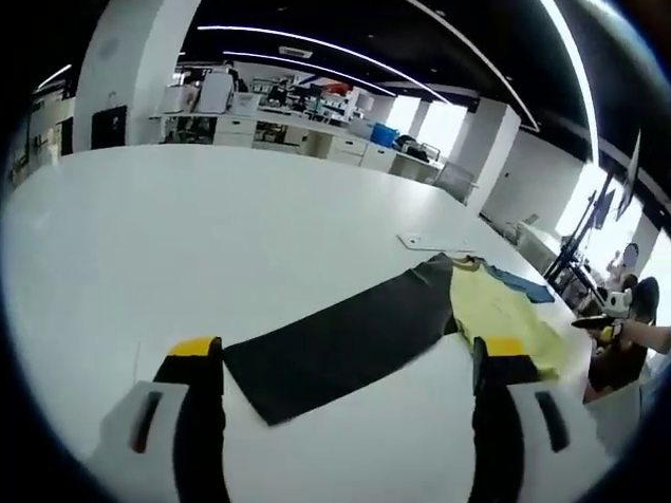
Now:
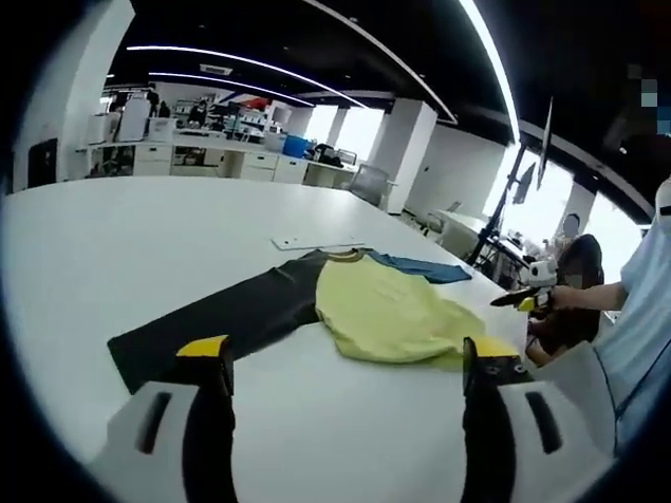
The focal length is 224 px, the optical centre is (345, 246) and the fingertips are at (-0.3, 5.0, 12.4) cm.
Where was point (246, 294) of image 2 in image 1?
[390, 296]
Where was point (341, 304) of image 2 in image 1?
[473, 316]
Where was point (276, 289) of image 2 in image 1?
[416, 292]
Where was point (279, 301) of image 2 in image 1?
[423, 307]
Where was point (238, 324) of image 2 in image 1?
[388, 328]
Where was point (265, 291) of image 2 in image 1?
[408, 294]
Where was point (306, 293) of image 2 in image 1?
[445, 300]
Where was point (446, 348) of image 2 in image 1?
[546, 369]
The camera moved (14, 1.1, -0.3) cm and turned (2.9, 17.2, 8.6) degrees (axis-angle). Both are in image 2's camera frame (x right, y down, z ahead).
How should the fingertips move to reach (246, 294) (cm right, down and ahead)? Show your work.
Match in image 1: (390, 296)
Lens distortion: too large to triangulate
Depth: about 32.6 cm
Right of the camera: about -15.7 cm
Down from the camera: about 7.7 cm
Offset = (right, down, depth) - fingertips = (-15.7, 7.7, 32.6) - (-0.3, 5.0, 12.4) = (-15.4, 2.7, 20.2) cm
Is that point where the fingertips would close? no
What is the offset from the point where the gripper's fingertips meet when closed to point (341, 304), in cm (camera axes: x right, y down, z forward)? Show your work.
Match in image 1: (473, 316)
Lens distortion: too large to triangulate
Depth: about 38.1 cm
Right of the camera: about -0.6 cm
Down from the camera: about 10.2 cm
Offset = (right, down, depth) - fingertips = (-0.6, 10.2, 38.1) - (-0.3, 5.0, 12.4) = (-0.3, 5.2, 25.7) cm
Is that point where the fingertips would close? no
